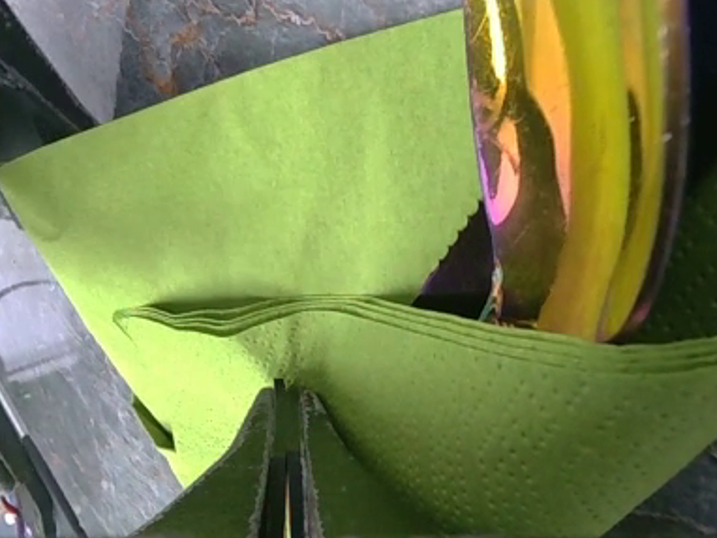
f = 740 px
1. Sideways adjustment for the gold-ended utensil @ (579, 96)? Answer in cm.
2.8 cm to the right
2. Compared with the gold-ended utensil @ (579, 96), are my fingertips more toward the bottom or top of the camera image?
bottom
